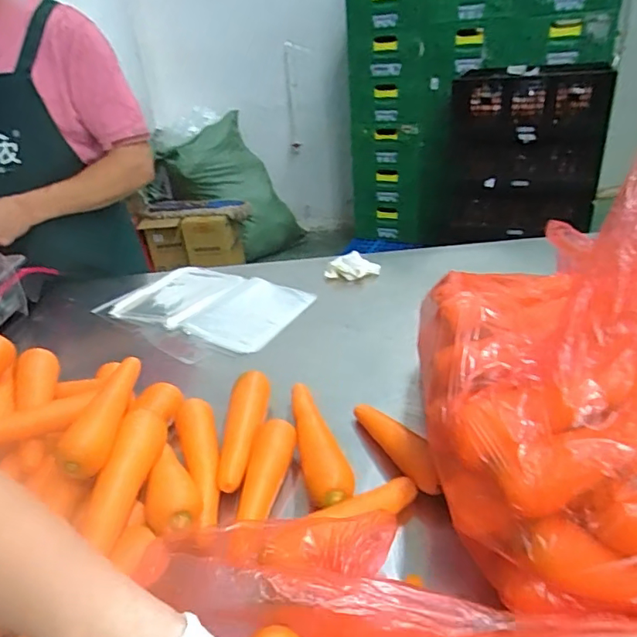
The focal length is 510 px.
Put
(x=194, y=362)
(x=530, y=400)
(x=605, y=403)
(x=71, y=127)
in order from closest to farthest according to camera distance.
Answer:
(x=605, y=403), (x=530, y=400), (x=194, y=362), (x=71, y=127)

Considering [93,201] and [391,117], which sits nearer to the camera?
[93,201]

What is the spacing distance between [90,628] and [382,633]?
192mm

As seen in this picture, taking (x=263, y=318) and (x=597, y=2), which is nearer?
(x=263, y=318)

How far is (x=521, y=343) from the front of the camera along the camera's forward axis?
47.1cm

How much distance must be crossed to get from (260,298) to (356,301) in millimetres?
177

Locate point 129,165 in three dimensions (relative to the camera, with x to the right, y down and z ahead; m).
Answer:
(-0.401, -0.326, 1.091)

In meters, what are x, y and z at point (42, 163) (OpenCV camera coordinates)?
(-0.541, -0.304, 1.009)

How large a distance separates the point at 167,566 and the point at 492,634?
233mm

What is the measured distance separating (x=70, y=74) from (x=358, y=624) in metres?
1.04

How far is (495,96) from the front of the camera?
6.704ft

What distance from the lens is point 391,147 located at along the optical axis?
2.77 m

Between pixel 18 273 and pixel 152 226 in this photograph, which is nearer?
pixel 18 273

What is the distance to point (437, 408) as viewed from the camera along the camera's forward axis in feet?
1.49

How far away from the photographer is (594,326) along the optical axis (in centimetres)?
35.7

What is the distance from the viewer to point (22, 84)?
3.111ft

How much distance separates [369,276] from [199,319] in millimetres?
331

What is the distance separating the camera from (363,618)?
35.5 cm

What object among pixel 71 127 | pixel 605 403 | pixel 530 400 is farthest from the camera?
pixel 71 127

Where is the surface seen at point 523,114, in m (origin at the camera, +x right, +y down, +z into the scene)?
(0.805, -0.802, 2.017)

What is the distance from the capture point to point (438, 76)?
8.382 ft

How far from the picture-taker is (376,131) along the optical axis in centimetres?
272.1

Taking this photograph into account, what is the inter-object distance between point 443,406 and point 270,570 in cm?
19.6
